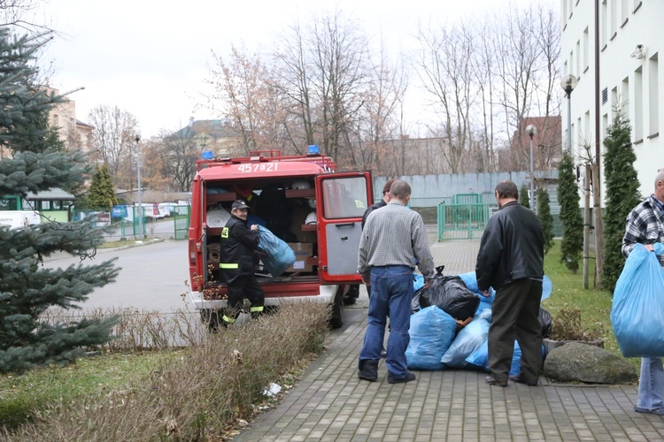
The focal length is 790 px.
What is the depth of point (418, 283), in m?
9.41
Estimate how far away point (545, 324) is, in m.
7.75
